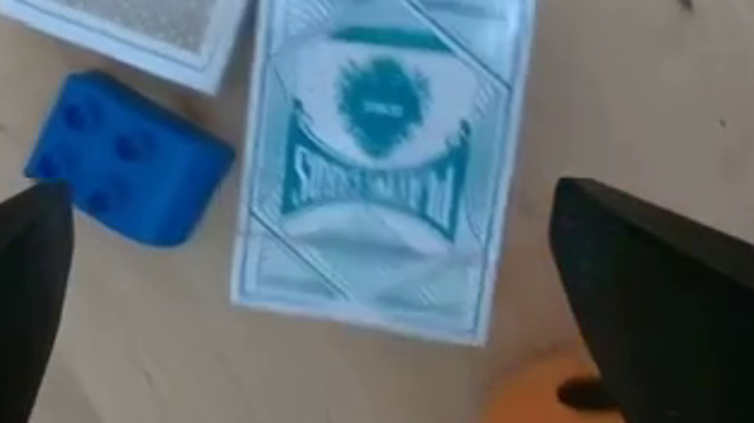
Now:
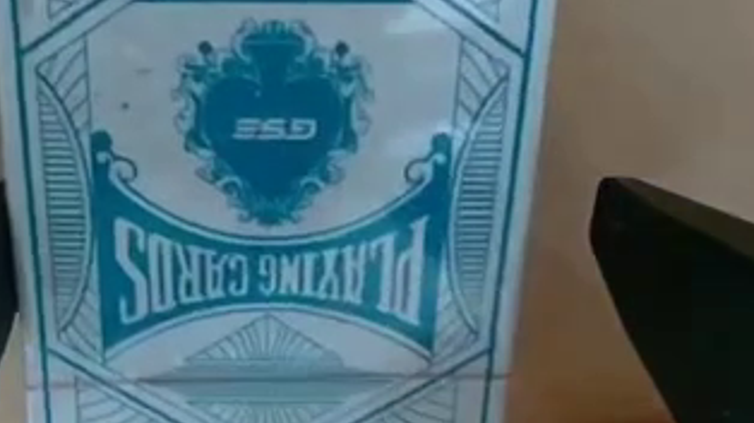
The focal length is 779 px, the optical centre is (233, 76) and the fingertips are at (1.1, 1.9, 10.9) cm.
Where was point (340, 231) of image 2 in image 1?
[410, 166]
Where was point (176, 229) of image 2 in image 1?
[326, 154]
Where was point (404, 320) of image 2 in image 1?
[440, 223]
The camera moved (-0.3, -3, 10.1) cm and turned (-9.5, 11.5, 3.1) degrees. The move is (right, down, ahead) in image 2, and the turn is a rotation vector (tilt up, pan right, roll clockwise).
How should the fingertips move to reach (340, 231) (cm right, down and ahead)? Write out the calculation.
Same point in image 1: (410, 166)
Lens distortion: small
Without the rotation = (410, 166) rotated by (9.5, -11.5, -3.1) degrees = (251, 30)
Shift in y = 30 − 231 = -201 px
Pixels from centre = 30 − 76 = -46 px
Depth = (focal length × move down − pixels from centre × move ahead) ÷ shift = (779 × (-3) − (-46) × 10.1) ÷ (-201) = (-2337 − (-464.6)) ÷ (-201) = -1872.4 ÷ (-201) = 9.3 cm
Right of the camera = (x − centre x) × depth ÷ focal length = (340 − 233) × 9.3 ÷ 779 = 1.3 cm
Down from the camera = (y − centre y) × depth ÷ focal length = (231 − 76) × 9.3 ÷ 779 = 1.9 cm
From the fingertips = (right, down, depth) − fingertips = (1.3, 1.9, 9.3) − (1.1, 1.9, 10.9) = (0.2, 0.0, -1.6) cm
If I closed now, would that point be between the fingertips? yes
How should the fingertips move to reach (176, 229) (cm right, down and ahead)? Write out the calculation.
Same point in image 1: (326, 154)
Lens distortion: small
Without the rotation = (326, 154) rotated by (9.5, -11.5, -3.1) degrees = (169, 23)
Shift in y = 23 − 229 = -206 px
Pixels from centre = 23 − 76 = -53 px
Depth = (focal length × move down − pixels from centre × move ahead) ÷ shift = (779 × (-3) − (-53) × 10.1) ÷ (-206) = (-2337 − (-535.3)) ÷ (-206) = -1801.7 ÷ (-206) = 8.7 cm
Right of the camera = (x − centre x) × depth ÷ focal length = (176 − 233) × 8.7 ÷ 779 = -0.6 cm
Down from the camera = (y − centre y) × depth ÷ focal length = (229 − 76) × 8.7 ÷ 779 = 1.7 cm
From the fingertips = (right, down, depth) − fingertips = (-0.6, 1.7, 8.7) − (1.1, 1.9, 10.9) = (-1.7, -0.2, -2.2) cm
If I closed now, would that point be between the fingertips? yes
